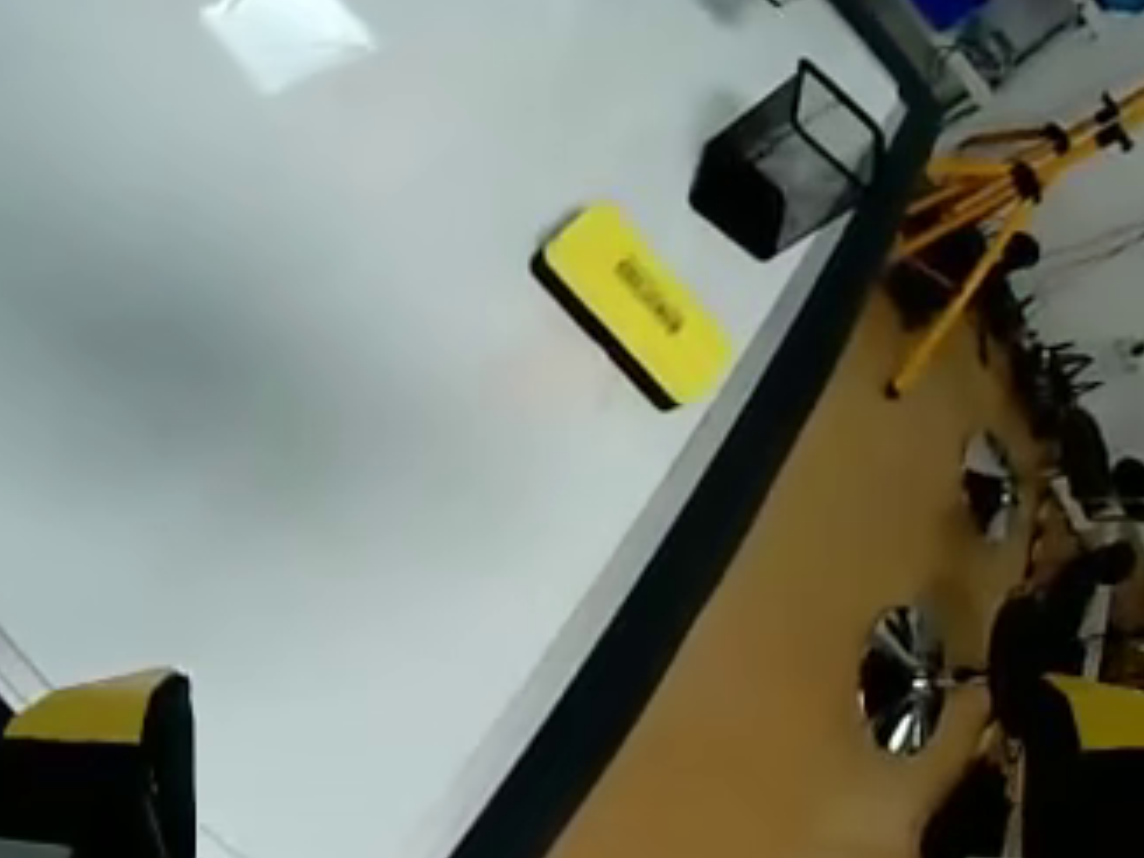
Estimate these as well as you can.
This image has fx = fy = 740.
1. Sanity check: how long is the yellow eraser located at (603, 274) really in millimetres? Use a full sentence.
Tip to tip, the yellow eraser located at (603, 274) measures about 110 mm.
2. how far away is the yellow eraser located at (603, 274) from the camera in this shot
Answer in millimetres. Use a full sentence.
The yellow eraser located at (603, 274) has a depth from the camera of 364 mm.
